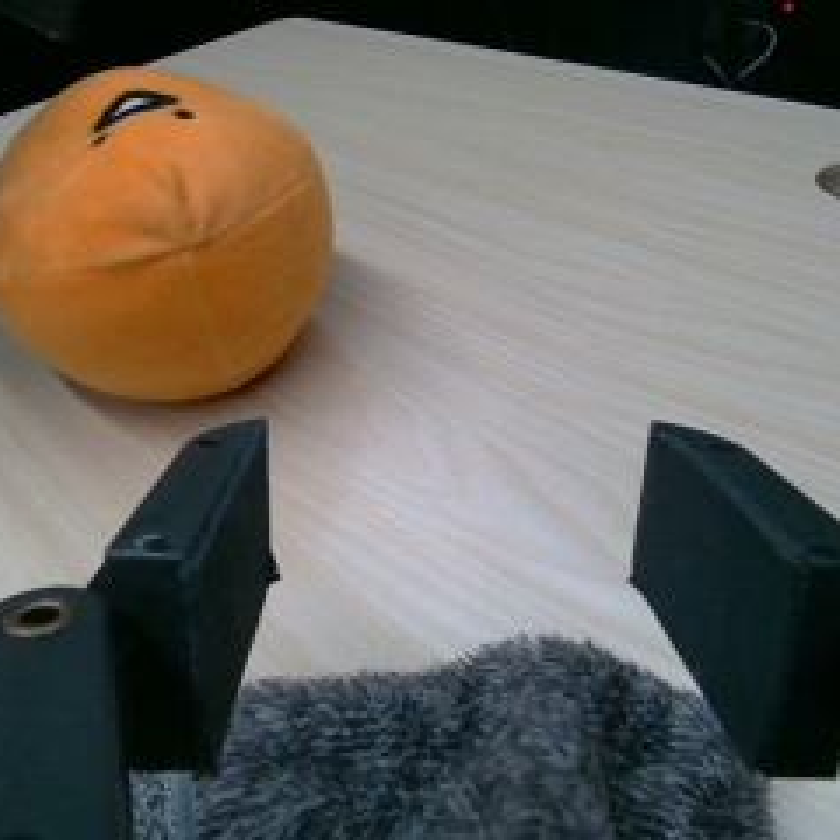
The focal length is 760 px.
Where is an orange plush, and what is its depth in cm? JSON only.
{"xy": [155, 229], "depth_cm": 22.5}
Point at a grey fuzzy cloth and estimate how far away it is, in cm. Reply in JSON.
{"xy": [526, 743], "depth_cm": 13.8}
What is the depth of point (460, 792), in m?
0.14
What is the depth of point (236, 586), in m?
0.08
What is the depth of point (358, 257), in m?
0.36
